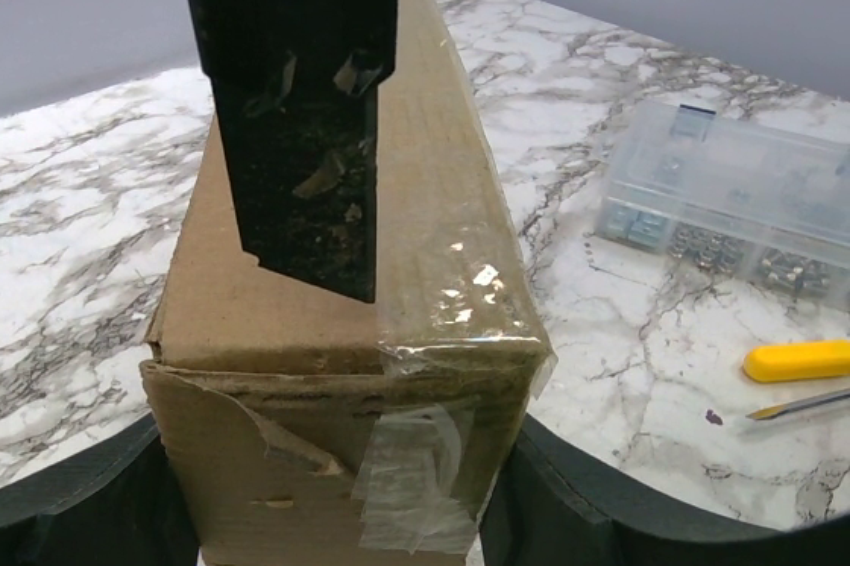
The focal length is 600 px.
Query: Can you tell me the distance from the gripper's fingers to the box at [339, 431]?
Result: About 5.5 centimetres from the box at [339, 431].
